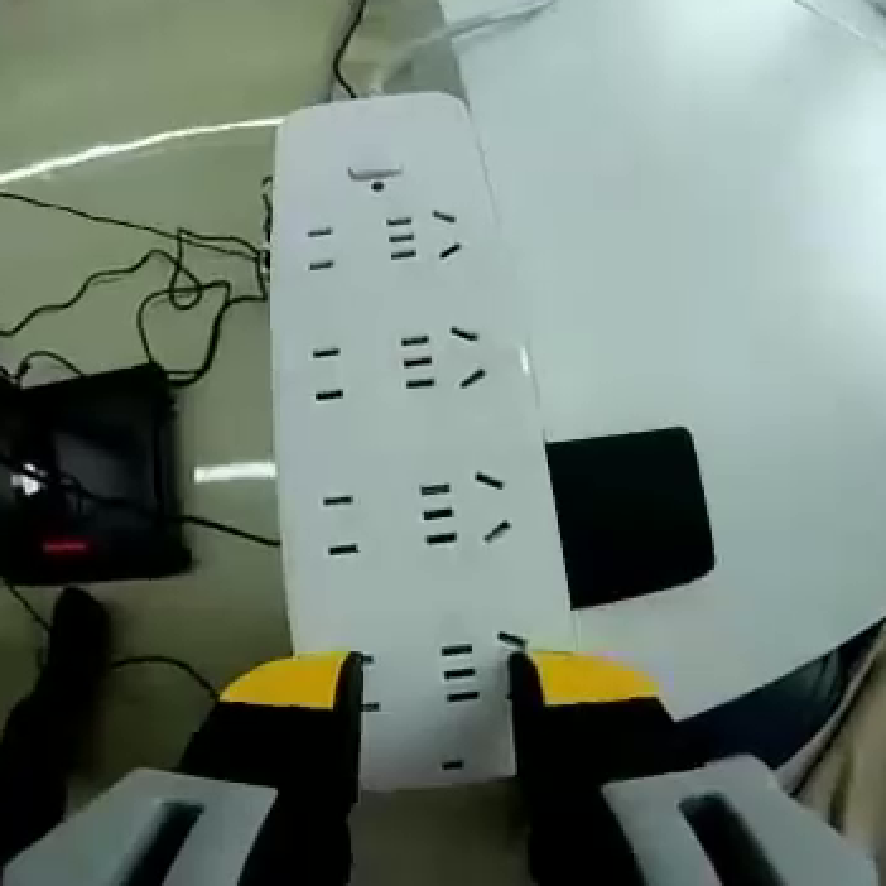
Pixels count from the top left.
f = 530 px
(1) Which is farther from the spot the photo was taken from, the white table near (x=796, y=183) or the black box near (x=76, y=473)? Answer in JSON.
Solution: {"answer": "black box"}
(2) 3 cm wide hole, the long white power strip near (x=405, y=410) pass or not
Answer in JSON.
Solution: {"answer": false}
